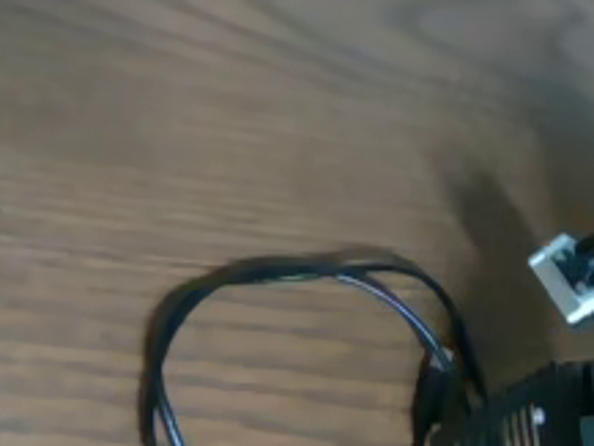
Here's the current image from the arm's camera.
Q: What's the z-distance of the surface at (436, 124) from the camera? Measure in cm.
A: Roughly 52.1cm from the viewpoint.
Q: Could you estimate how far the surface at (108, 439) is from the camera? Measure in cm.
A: 37.8cm, roughly.
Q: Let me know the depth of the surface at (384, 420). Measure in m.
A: Looks like 0.455m.
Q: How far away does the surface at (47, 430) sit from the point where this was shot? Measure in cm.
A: About 36.6cm.
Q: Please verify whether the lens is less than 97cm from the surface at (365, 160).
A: Yes
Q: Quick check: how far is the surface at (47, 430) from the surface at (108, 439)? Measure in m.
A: Looks like 0.025m.
